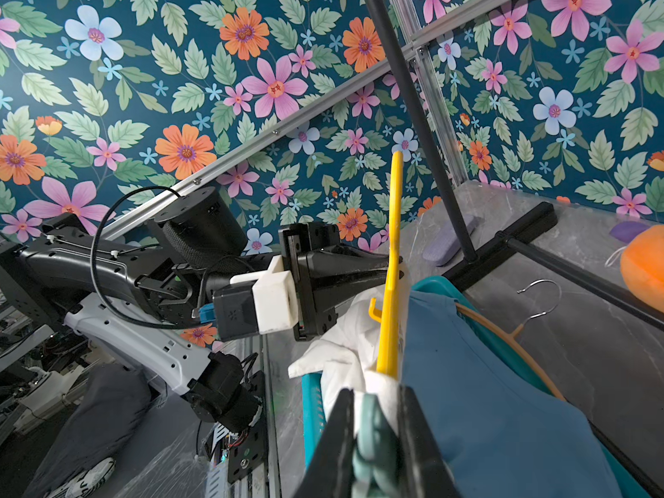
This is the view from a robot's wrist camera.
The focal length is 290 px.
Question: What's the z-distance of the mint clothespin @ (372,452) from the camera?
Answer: 6.8cm

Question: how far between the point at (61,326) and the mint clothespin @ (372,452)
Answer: 55.4cm

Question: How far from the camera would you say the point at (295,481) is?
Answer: 45.5cm

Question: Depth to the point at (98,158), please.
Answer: 65.6cm

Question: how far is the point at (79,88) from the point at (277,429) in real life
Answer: 71.2cm

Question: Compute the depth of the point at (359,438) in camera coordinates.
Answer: 7.2cm

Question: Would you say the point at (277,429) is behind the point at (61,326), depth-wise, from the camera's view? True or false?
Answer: true

